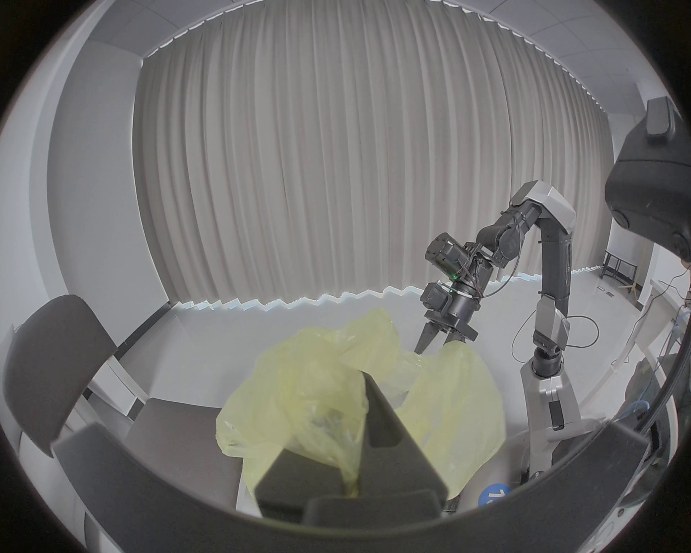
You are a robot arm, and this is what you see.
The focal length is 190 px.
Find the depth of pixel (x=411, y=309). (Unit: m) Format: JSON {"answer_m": 1.40}
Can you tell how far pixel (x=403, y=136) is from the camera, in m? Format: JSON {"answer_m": 1.07}
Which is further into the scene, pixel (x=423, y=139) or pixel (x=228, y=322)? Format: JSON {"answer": "pixel (x=228, y=322)"}
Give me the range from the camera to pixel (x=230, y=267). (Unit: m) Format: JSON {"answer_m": 1.44}
